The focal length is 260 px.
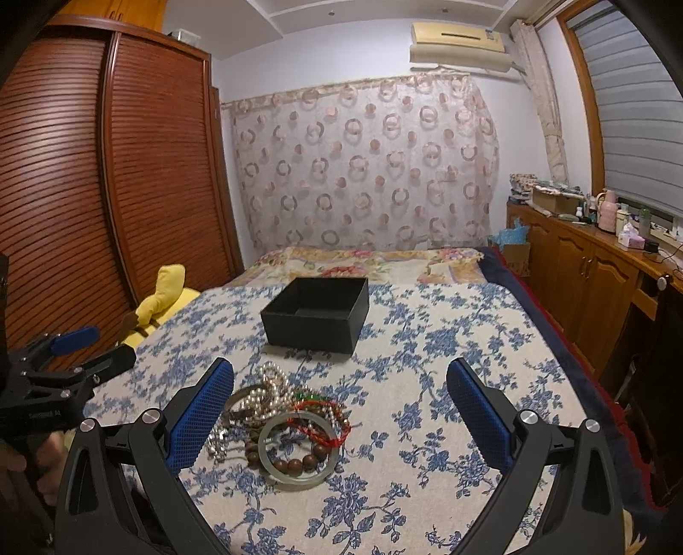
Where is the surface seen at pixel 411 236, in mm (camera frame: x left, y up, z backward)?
(-618, 443, -2191)

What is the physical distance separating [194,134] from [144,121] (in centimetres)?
36.4

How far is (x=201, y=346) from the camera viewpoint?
385 mm

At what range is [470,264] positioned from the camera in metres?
1.26

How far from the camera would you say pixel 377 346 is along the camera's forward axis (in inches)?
13.71

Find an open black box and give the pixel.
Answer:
(318, 314)

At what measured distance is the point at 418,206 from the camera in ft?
6.79

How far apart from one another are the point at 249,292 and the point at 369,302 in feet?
0.94

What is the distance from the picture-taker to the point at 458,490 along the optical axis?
5.94 inches

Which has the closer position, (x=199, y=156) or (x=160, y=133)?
(x=160, y=133)

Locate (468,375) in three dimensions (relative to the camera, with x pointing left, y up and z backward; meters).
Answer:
(-0.050, -0.034, -0.089)

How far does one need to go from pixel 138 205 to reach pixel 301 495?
1090 mm

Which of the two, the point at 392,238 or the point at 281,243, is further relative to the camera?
the point at 281,243

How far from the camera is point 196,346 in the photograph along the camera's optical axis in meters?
0.38

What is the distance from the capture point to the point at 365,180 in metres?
2.06

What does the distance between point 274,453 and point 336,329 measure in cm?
16.7

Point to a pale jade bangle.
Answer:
[297, 453]

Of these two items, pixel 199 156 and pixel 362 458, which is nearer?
pixel 362 458

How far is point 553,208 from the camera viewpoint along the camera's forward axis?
1.22m

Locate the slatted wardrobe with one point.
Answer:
[107, 192]
